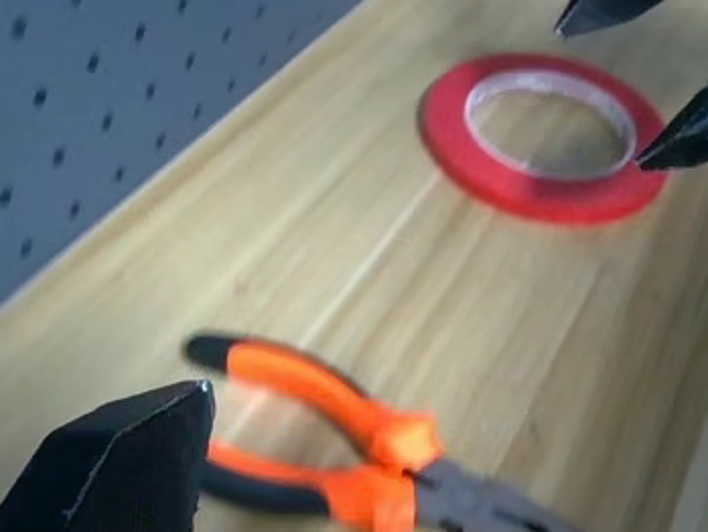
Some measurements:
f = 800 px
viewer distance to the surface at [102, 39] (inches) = 11.3
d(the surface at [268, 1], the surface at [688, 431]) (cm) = 25.2
